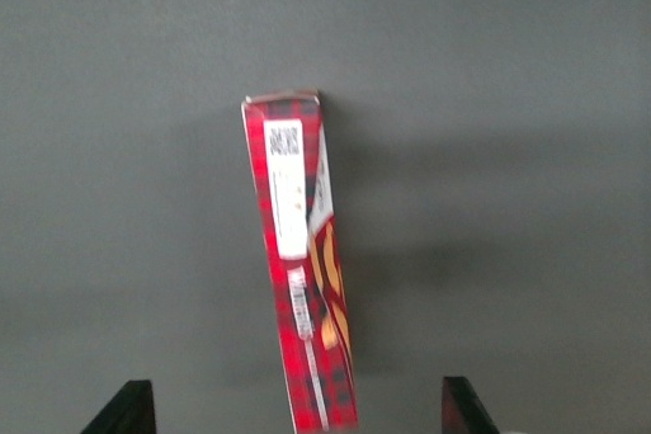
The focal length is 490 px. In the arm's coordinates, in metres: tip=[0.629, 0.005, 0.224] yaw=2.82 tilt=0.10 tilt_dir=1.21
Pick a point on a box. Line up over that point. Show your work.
Box: at (283, 121)
Going straight down, the gripper lands at: (308, 262)
Gap right in the image ~ -0.011 m
Gap up in the image ~ 0.078 m
Image right, in the arm's axes = (cos(yaw), sin(yaw)) = (cos(2.82), sin(2.82)) = (-0.949, 0.316)
Image up, in the arm's axes = (-sin(yaw), cos(yaw)) = (-0.316, -0.949)
Move = gap right * image right + gap up * image up = -0.011 * (-0.949, 0.316) + 0.078 * (-0.316, -0.949) = (-0.014, -0.077) m
Goal = tip + move = (0.629, 0.005) + (-0.014, -0.077) = (0.615, -0.072) m
Distance to move = sqrt((-0.014)**2 + (-0.077)**2) = 0.078 m
Lined up to begin with (within 0.02 m)? 0.078 >= 0.02, so no
